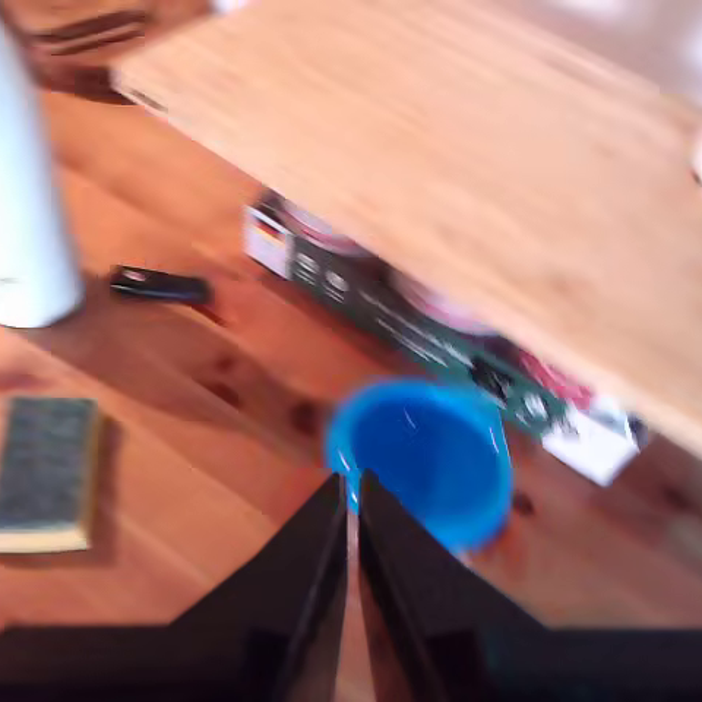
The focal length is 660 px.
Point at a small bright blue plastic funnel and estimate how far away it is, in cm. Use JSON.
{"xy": [430, 439], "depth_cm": 31.5}
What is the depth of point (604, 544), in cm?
42.5
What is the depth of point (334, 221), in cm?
37.7
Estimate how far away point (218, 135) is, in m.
0.398
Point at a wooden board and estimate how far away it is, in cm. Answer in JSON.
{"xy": [509, 167], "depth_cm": 41.4}
